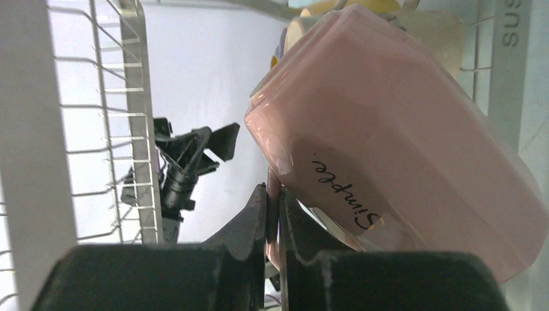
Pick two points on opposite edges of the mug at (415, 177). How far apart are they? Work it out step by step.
True size ≈ 11.7 cm
Edges: (288, 50), (513, 275)
Apparent size = sqrt((513 - 288)^2 + (275 - 50)^2) = 318 px
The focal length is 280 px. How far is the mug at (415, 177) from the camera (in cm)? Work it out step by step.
Distance from the camera = focal length * true size / apparent size = 280 * 11.7 / 318 = 10.3 cm
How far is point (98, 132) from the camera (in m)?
0.845
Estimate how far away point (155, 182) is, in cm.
38.5
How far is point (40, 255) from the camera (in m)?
0.140
